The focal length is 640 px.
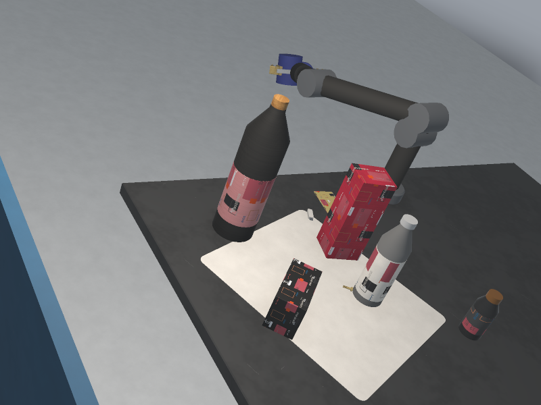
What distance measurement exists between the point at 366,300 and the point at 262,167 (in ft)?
1.10

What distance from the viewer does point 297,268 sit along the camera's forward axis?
117.6 centimetres

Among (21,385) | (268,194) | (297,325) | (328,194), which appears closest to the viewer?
(21,385)

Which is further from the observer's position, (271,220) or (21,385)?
(271,220)

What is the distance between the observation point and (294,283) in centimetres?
114.1

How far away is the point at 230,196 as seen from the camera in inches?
49.38

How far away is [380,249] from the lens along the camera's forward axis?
4.003 feet

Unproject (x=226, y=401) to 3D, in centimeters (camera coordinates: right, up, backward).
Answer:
(-12.7, -57.4, -185.2)

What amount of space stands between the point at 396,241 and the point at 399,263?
0.05 m

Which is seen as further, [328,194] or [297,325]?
[328,194]

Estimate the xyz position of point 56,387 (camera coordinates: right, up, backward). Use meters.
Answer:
(-0.219, -0.190, -0.660)

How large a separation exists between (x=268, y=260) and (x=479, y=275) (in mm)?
538

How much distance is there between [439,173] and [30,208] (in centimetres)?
137.6

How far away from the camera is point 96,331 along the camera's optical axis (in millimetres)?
1902

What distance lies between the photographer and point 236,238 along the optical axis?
1299mm

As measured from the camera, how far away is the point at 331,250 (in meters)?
1.35

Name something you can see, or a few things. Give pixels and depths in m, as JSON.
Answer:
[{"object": "bottle", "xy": [481, 315], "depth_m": 1.268}, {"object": "box", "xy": [356, 212], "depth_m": 1.296}]

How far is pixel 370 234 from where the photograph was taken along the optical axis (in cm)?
134.9
